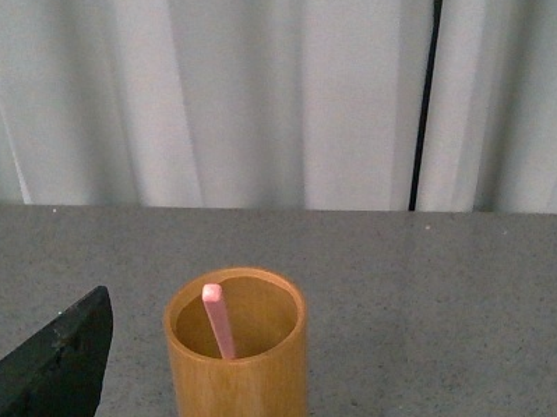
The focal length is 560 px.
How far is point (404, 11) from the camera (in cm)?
52.2
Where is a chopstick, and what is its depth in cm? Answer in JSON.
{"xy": [217, 322], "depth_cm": 24.0}
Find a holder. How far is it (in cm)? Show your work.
Pixel: (238, 396)
Edge pixels: (175, 386), (306, 386)
Apparent span = 306 - 175 = 131 px
Physical span ≈ 7.5 cm
Depth = focal length * physical span / apparent span = 560 * 7.5 / 131 = 32.1 cm
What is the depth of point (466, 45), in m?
0.538
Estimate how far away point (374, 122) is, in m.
0.583
